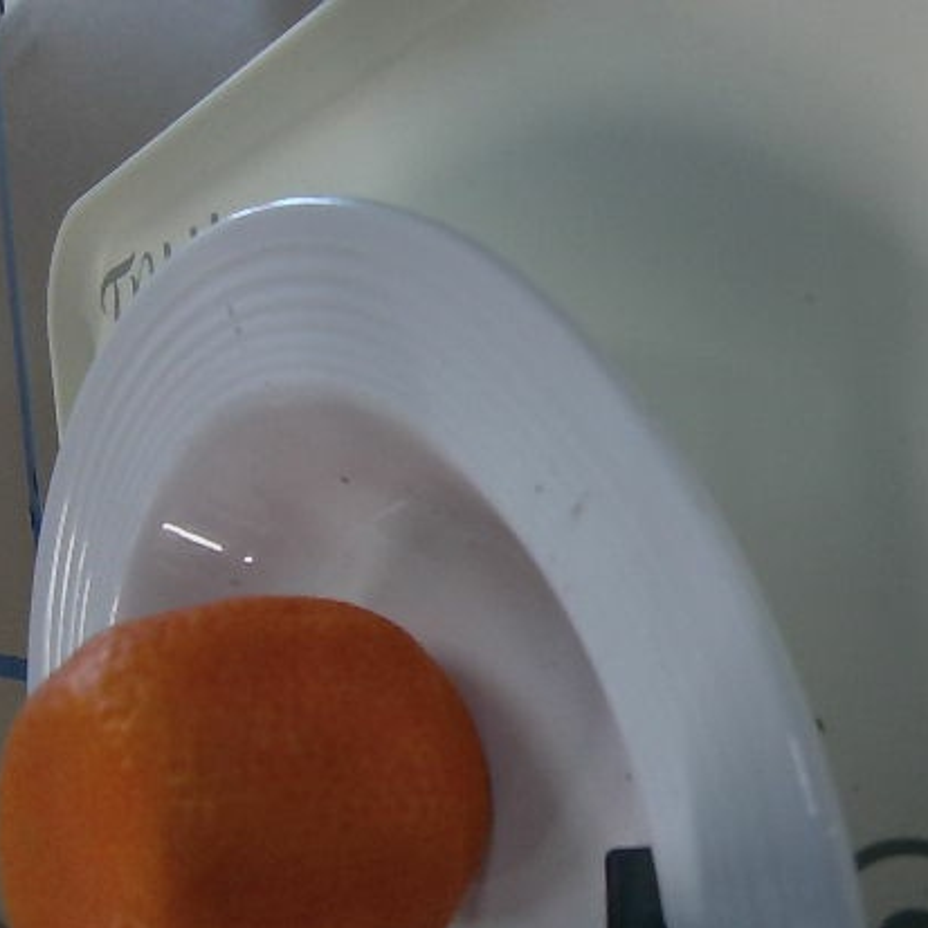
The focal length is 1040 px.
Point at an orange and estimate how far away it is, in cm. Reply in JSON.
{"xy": [241, 841], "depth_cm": 15.6}
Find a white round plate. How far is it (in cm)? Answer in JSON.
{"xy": [335, 405], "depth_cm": 16.4}
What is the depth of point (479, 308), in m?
0.133
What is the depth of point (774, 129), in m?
0.153
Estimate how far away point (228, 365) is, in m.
0.179
